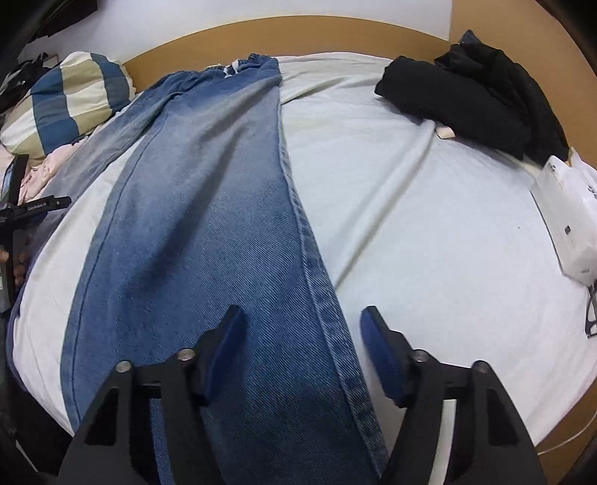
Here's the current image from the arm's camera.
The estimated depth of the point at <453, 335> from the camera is 11 centimeters.
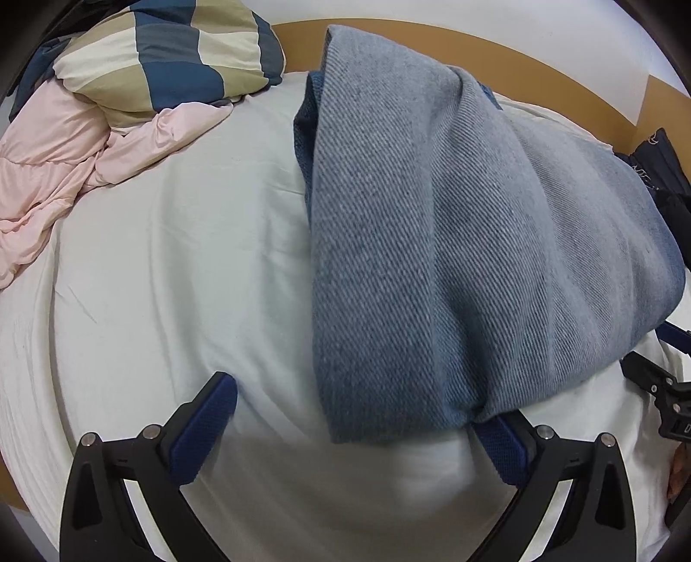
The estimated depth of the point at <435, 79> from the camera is 6 centimeters.
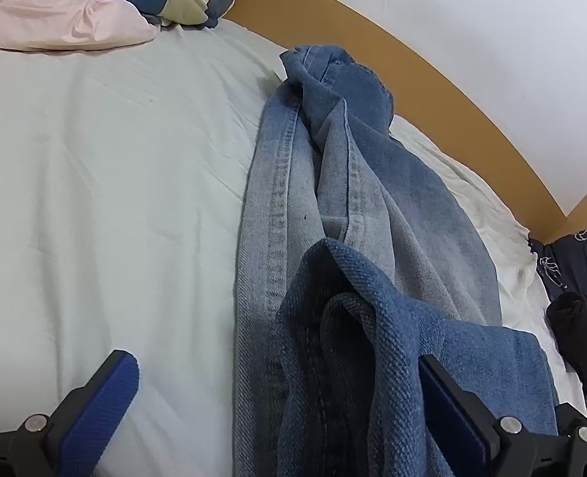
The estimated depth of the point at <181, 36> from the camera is 44 centimeters.
